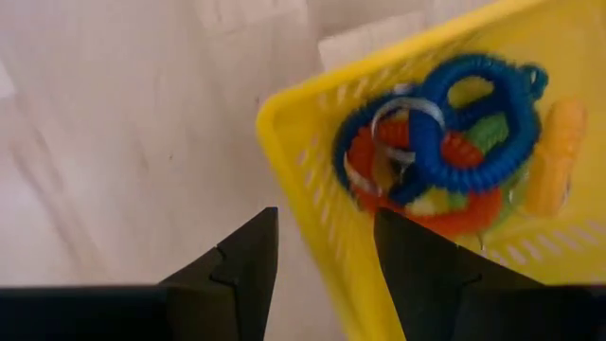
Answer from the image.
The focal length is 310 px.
Which direction, up or down in its own view, must the hand go to point right at the yellow basket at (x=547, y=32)?
Answer:
up
Is the yellow basket on the left or right of the gripper as seen in the photo?
Answer:
right
how far forward along the approach axis is the yellow basket relative to the finger tips
Report lengths in centimeters. A rough figure will do.
Answer:
4 cm
